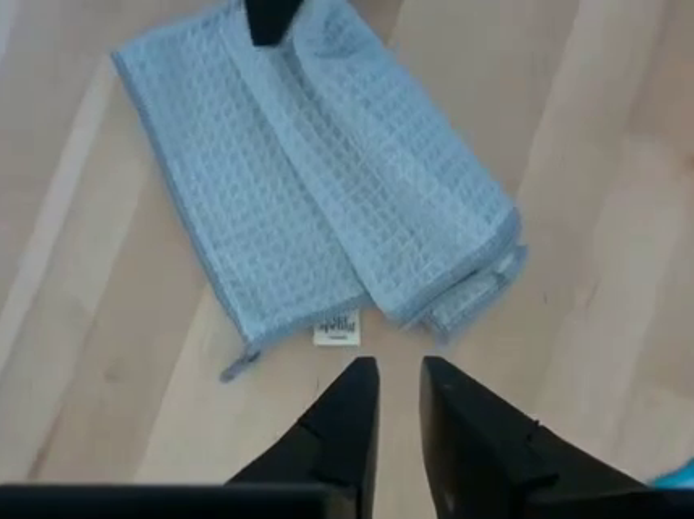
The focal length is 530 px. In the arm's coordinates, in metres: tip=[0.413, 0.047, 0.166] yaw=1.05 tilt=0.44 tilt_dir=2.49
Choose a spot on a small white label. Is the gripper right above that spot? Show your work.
Small white label: at (337, 330)
Where the gripper would land: (351, 360)
Offset right in the picture ≈ -0.007 m
Offset up in the picture ≈ 0.016 m
Picture right, in the arm's axes = (cos(yaw), sin(yaw)) = (cos(1.05), sin(1.05)) = (0.498, 0.867)
Picture up, in the arm's axes = (-sin(yaw), cos(yaw)) = (-0.867, 0.498)
Move = offset right · picture right + offset up · picture up = -0.007 · (0.498, 0.867) + 0.016 · (-0.867, 0.498) = (-0.017, 0.002) m
Goal = tip + move = (0.413, 0.047) + (-0.017, 0.002) = (0.396, 0.049) m
Length of the move = √((-0.017)² + 0.002²) = 0.017 m
Lined up (within 0.02 m)? 0.017 < 0.02, so yes
